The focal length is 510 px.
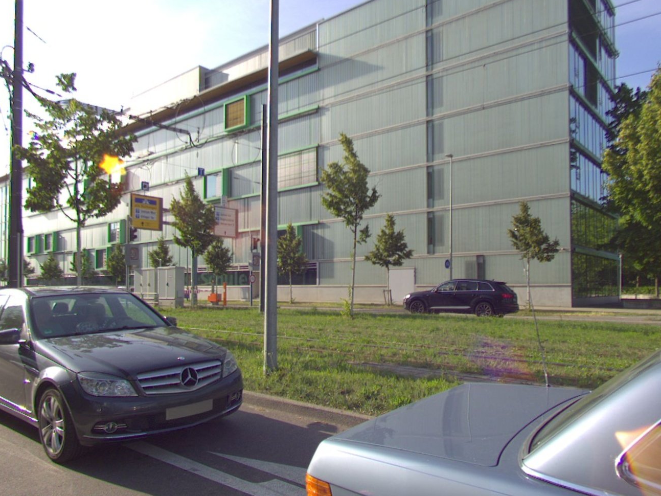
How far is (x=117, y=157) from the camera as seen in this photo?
38.9 ft

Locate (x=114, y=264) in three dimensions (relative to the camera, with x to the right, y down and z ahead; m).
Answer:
(-26.81, 2.00, 61.76)

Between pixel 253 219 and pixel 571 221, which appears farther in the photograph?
pixel 253 219

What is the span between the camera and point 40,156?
11.1 meters

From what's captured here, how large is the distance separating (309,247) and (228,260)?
8.22 m

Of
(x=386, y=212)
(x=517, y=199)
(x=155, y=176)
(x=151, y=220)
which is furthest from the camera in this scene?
(x=155, y=176)

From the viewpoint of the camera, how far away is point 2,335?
4548 mm

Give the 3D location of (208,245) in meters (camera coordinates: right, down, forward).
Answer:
(-6.25, -0.13, 25.90)

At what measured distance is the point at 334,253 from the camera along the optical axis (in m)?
47.3

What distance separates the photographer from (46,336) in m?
4.53

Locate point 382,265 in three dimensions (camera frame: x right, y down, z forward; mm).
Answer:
(3744, 1279, 37575)

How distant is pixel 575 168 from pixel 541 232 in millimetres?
8881

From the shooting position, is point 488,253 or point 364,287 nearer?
point 488,253

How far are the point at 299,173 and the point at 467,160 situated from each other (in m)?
17.1

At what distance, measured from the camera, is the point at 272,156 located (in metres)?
7.18

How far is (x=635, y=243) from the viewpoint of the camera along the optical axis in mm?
36694

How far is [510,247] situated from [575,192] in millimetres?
5626

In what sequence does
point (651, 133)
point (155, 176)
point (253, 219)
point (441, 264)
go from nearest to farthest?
point (651, 133)
point (441, 264)
point (253, 219)
point (155, 176)

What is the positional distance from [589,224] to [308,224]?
23.5 meters

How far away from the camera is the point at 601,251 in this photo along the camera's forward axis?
3810cm

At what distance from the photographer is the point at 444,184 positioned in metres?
40.8

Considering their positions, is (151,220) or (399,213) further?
(399,213)

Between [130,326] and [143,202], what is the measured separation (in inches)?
1245
